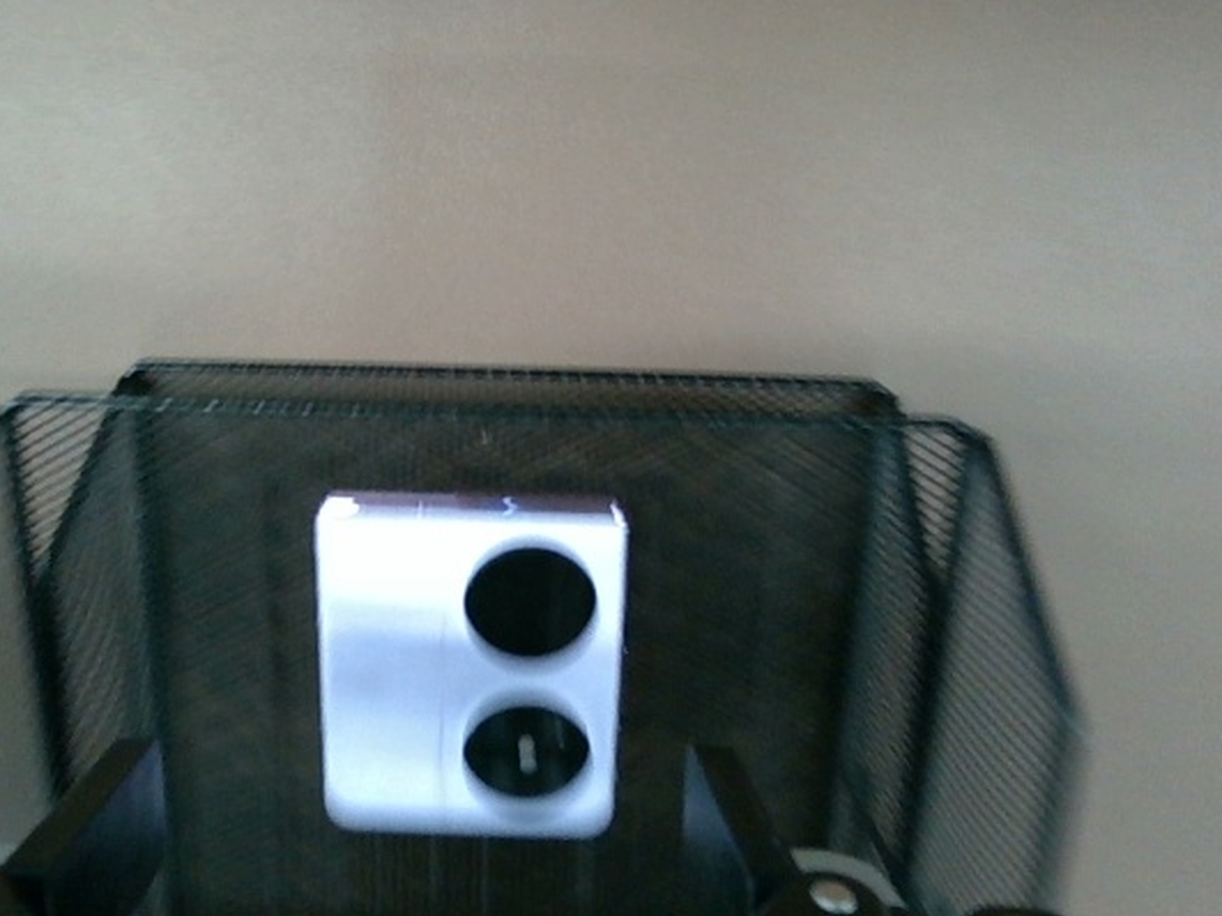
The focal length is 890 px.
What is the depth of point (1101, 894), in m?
0.320
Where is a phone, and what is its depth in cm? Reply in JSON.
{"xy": [468, 668], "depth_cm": 21.9}
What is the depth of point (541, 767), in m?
0.223
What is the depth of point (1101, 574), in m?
0.296
